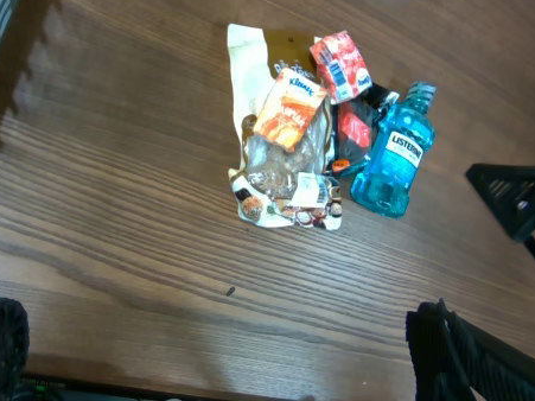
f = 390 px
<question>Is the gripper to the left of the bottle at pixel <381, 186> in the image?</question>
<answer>Yes</answer>
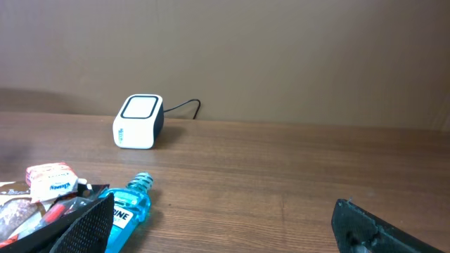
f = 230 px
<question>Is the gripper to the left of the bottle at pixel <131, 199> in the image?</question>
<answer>No</answer>
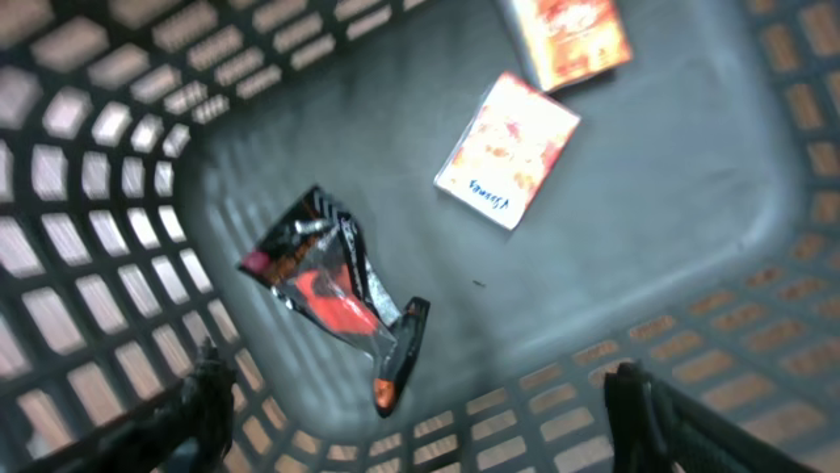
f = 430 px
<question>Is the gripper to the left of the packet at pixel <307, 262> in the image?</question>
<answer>No</answer>
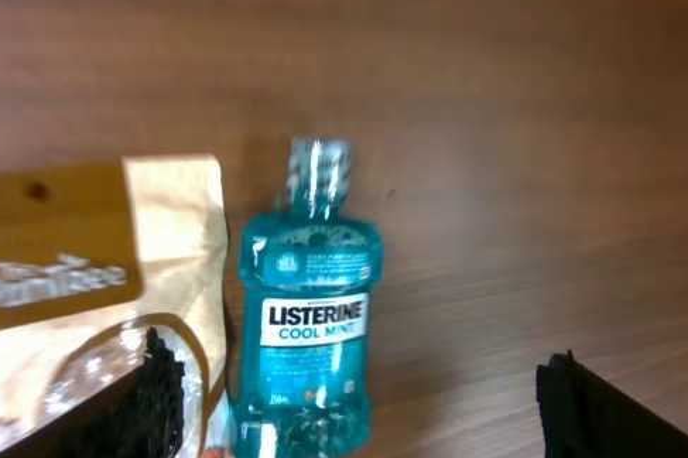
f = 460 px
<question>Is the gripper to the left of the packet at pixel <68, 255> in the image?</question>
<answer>No</answer>
